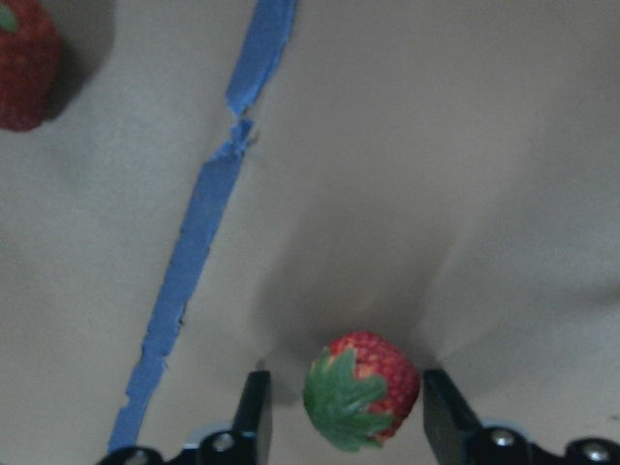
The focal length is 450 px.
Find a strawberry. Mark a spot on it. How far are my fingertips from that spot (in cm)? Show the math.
Where the fingertips would meet: pixel (345, 396), depth ≈ 16.0 cm
Strawberry: pixel (362, 383), depth ≈ 11.8 cm
Ahead = object depth - fingertip depth = 11.8 - 16.0 = -4.2 cm
Right of the fingertips ≈ 0.1 cm
Down from the fingertips ≈ -1.9 cm
Distance = √(ahead² + right² + down²) = √((-4.2)² + 0.1² + (-1.9)²) = 4.6 cm
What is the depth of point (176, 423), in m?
0.162
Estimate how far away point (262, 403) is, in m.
0.132
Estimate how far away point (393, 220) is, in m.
0.122
